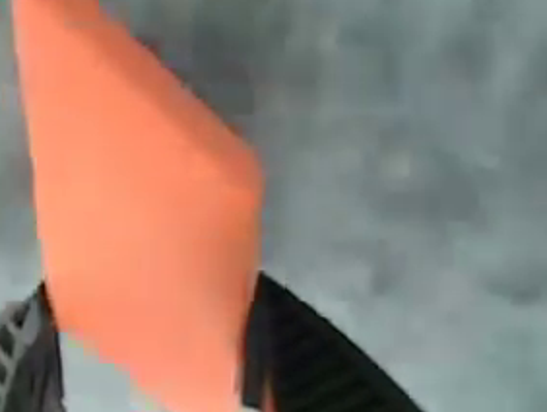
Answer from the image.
In this image, the depth of the spot at pixel (96, 6) is roughly 4in.
From where the picture was taken, the spot at pixel (363, 370) is about 4in away.
In this image, the depth of the spot at pixel (309, 403) is roughly 4in.
The spot at pixel (198, 32) sits 4in from the camera.
The camera's distance to the spot at pixel (425, 28) comes out to 5in.
The range from the camera to the spot at pixel (328, 405) is 4in.
